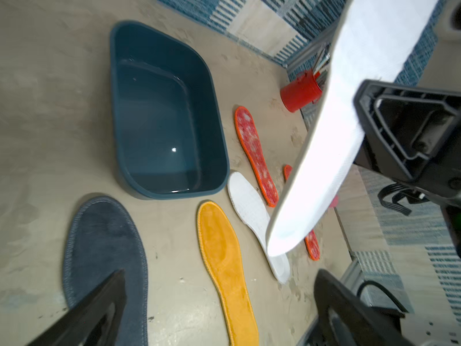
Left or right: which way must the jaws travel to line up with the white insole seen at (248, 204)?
Right, I think.
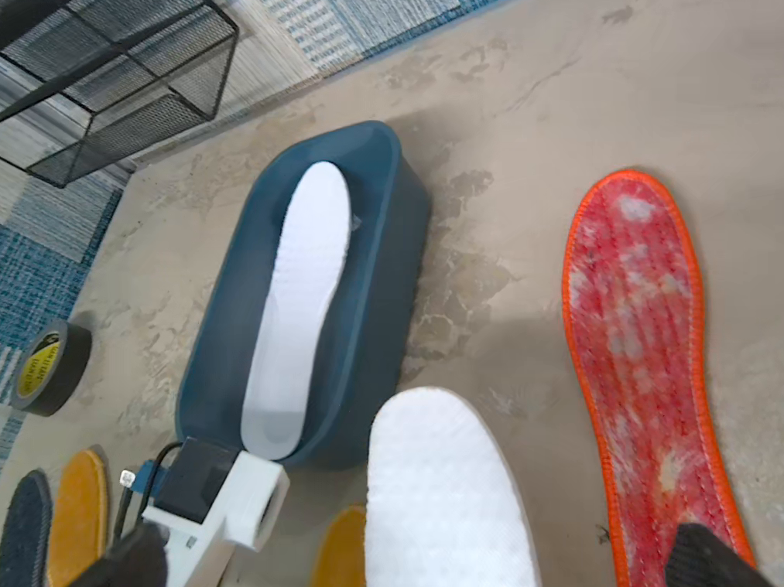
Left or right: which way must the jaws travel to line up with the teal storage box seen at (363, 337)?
Left, I think.
